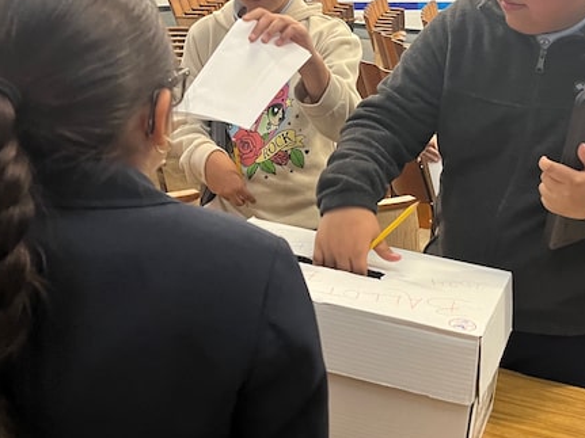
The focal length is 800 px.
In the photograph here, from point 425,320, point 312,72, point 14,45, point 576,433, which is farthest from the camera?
point 312,72

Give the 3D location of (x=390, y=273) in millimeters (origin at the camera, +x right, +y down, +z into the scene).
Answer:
(130, 72, 1058)

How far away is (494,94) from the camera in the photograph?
1194 millimetres

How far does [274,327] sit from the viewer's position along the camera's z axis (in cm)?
66

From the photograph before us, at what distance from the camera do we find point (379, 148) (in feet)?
4.06

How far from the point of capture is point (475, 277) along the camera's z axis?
3.44 feet

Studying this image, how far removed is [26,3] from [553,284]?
86 centimetres

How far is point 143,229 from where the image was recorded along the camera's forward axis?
64cm

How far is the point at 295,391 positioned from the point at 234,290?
11cm

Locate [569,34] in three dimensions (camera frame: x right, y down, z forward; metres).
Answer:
(0.41, -0.27, 1.15)

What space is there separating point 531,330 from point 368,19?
26.4 feet

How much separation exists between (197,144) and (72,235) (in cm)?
103

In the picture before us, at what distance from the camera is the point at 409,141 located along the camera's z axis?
4.21 ft

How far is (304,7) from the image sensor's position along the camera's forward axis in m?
1.69

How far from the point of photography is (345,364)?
97cm

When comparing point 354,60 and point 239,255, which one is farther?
point 354,60

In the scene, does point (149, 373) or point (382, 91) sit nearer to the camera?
point (149, 373)

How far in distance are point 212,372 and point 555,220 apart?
0.63 meters

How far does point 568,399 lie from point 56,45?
0.90m

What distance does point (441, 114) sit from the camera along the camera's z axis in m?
1.25

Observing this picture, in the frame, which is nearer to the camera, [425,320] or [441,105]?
[425,320]

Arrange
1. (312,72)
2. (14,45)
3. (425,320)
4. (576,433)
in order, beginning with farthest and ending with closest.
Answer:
(312,72) → (576,433) → (425,320) → (14,45)

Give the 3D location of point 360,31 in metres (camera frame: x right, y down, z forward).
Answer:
(0.97, -2.67, 11.31)
